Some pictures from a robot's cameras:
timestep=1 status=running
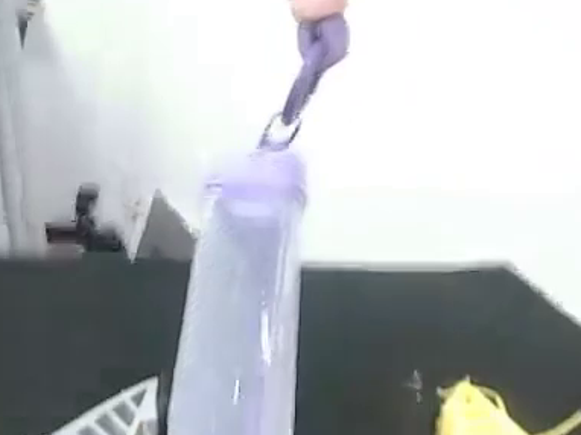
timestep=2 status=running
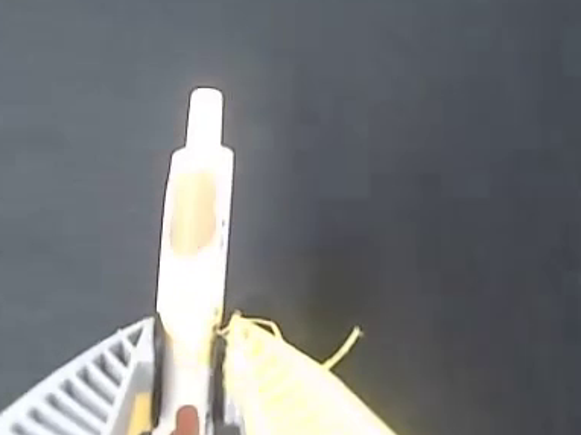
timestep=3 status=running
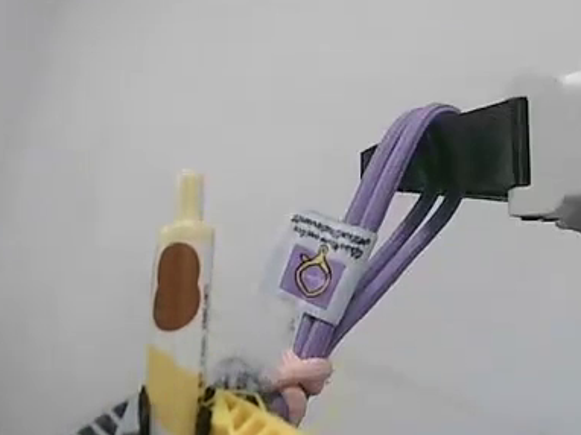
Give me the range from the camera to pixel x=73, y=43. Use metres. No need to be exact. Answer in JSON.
{"value_m": 1.6}
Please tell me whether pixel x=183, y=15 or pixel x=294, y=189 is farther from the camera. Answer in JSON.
{"value": "pixel x=183, y=15"}
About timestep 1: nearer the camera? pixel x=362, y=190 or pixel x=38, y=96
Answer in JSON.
{"value": "pixel x=362, y=190"}
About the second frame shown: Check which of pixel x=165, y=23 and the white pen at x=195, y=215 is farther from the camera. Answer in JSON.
{"value": "pixel x=165, y=23"}
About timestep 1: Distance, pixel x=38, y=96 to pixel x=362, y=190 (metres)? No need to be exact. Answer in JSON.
{"value_m": 1.1}
